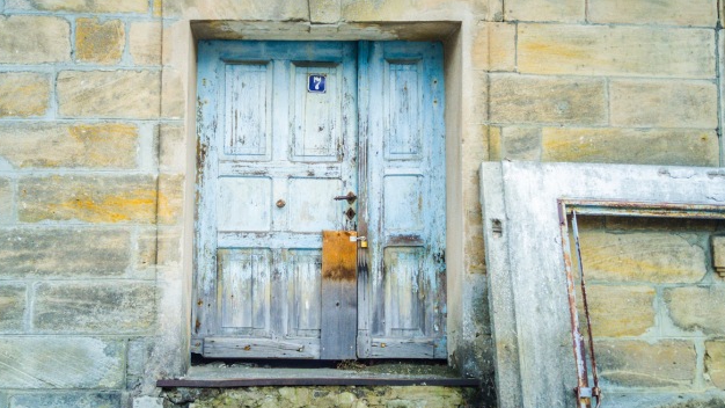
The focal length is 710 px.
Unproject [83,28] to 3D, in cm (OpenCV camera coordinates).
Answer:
(-161, -101, 403)

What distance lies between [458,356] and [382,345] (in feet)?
1.64

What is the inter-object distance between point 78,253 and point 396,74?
7.18 feet

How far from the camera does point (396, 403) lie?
13.6 ft

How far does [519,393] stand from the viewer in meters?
3.82

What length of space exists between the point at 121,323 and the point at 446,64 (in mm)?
2484

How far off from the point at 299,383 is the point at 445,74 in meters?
2.07

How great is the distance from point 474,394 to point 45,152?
9.19ft

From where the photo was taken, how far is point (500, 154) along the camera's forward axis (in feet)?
13.6

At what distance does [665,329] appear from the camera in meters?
4.15

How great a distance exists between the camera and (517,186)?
4.01 meters

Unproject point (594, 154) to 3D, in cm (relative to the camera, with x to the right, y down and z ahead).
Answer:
(135, -29, 418)

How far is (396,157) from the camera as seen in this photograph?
14.7 feet

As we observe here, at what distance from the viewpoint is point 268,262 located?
4444 millimetres

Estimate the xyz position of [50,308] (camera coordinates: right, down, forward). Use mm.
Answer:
(-1746, 584, 3966)

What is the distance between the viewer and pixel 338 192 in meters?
4.46

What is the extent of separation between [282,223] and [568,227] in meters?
1.70

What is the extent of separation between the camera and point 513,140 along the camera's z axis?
13.6 feet
